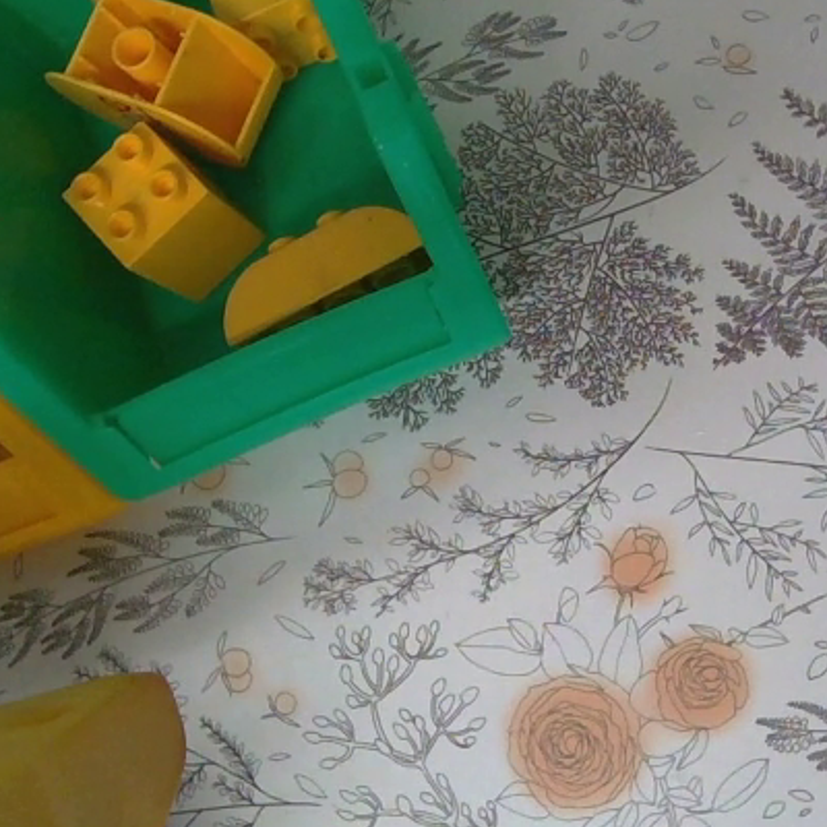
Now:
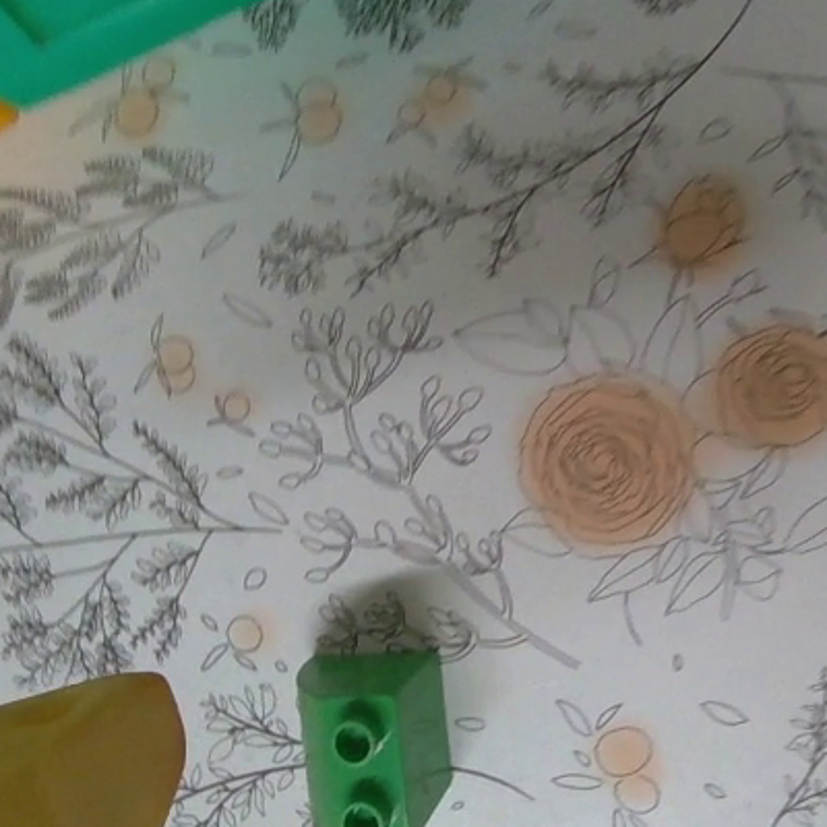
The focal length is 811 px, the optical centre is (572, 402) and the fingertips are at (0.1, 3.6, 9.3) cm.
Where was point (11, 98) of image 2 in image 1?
[131, 497]
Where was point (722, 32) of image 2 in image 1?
[646, 420]
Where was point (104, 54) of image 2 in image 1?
[199, 466]
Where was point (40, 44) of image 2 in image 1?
[158, 466]
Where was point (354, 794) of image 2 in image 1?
out of view
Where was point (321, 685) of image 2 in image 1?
out of view
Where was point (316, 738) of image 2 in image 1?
out of view
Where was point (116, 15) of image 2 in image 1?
[212, 444]
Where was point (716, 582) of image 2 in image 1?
out of view
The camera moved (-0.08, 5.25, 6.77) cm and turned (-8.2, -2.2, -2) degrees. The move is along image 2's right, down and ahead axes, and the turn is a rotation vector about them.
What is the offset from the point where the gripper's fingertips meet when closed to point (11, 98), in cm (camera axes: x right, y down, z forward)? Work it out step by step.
Match in image 1: (131, 497)
Lens distortion: small
With the camera's turn undone = (131, 497) rotated by (8.2, 2.2, 2) degrees = (172, 365)
Disparity in y = 365 - 98 = 267 px
Pixels from centre = 365 - 402 = -37 px
Depth = (focal length * move down - pixels from centre * move ahead) / disparity = (811 * 5.25 - (-37) * 6.77) / 267 = (4257.75 - (-250.49)) / 267 = 4508.24 / 267 = 16.9 cm
Right of the camera: about -11.9 cm
Down from the camera: about -6.4 cm
Offset = (right, down, depth) - fingertips = (-11.9, -6.4, 16.9) - (0.1, 3.6, 9.3) = (-12.0, -10.0, 7.6) cm
Between the fingers? no
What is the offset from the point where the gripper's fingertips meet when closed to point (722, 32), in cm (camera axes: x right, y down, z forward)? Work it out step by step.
Match in image 1: (646, 420)
Lens distortion: small
With the camera's turn undone = (646, 420) rotated by (8.2, 2.2, 2) degrees = (680, 306)
Disparity in y = 306 - 32 = 274 px
Pixels from centre = 306 - 402 = -96 px
Depth = (focal length * move down - pixels from centre * move ahead) / disparity = (811 * 5.25 - (-96) * 6.77) / 274 = (4257.75 - (-649.92)) / 274 = 4907.67 / 274 = 17.9 cm
Right of the camera = (x - centre x) * depth / focal length = (722 - 572) * 17.9 / 811 = 3.3 cm
Down from the camera = (y - centre y) * depth / focal length = (32 - 402) * 17.9 / 811 = -8.2 cm
Offset = (right, down, depth) - fingertips = (3.3, -8.2, 17.9) - (0.1, 3.6, 9.3) = (3.2, -11.8, 8.6) cm
Between the fingers? no
